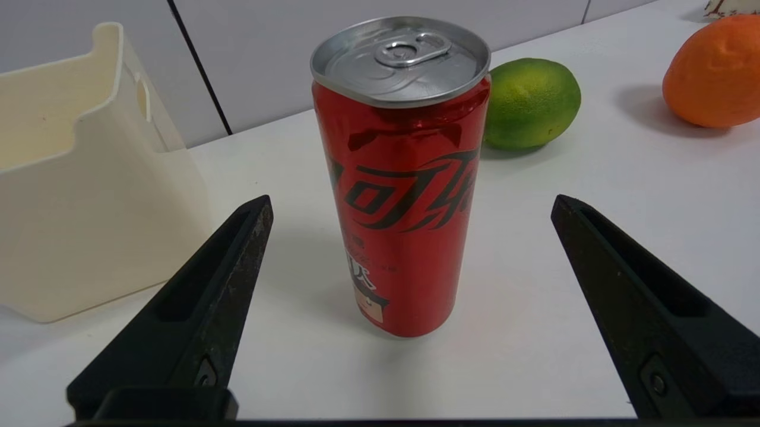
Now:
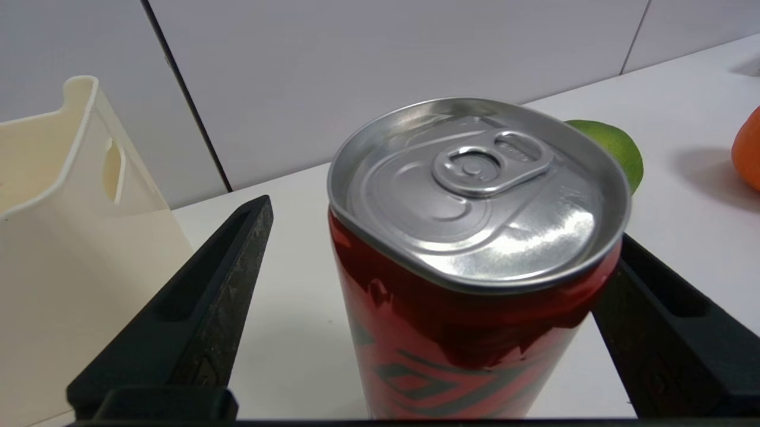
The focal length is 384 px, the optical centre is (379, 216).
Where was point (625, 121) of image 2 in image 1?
[580, 65]
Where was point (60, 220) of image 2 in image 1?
[117, 125]
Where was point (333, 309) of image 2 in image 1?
[324, 220]
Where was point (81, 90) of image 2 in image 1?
[108, 35]
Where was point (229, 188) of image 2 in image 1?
[229, 131]
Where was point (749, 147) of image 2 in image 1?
[669, 79]
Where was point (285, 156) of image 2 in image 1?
[278, 101]
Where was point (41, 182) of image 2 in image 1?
[76, 117]
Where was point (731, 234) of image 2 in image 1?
[653, 153]
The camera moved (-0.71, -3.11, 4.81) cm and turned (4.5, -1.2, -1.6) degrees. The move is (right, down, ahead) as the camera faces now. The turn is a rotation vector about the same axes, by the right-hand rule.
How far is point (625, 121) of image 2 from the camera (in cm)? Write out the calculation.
Match in image 1: (580, 65)
Lens distortion: small
Corrected for the turn = (580, 65) rotated by (-4.5, 1.2, 1.6) degrees = (588, 103)
Parallax in x = 588 - 625 = -37 px
Pixels from centre = 588 - 379 = 209 px
Depth = (focal length * move right - pixels from centre * move ahead) / parallax = (384 * (-0.71) - 209 * 4.81) / (-37) = (-272.64 - 1005.29) / (-37) = -1277.93 / (-37) = 34.5 cm
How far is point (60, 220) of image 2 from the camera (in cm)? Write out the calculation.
Match in image 1: (117, 125)
Lens distortion: small
Corrected for the turn = (117, 125) rotated by (-4.5, 1.2, 1.6) degrees = (135, 150)
Parallax in x = 135 - 60 = 75 px
Pixels from centre = 135 - 379 = -244 px
Depth = (focal length * move right - pixels from centre * move ahead) / parallax = (384 * (-0.71) - (-244) * 4.81) / 75 = (-272.64 - (-1173.64)) / 75 = 901 / 75 = 12.0 cm
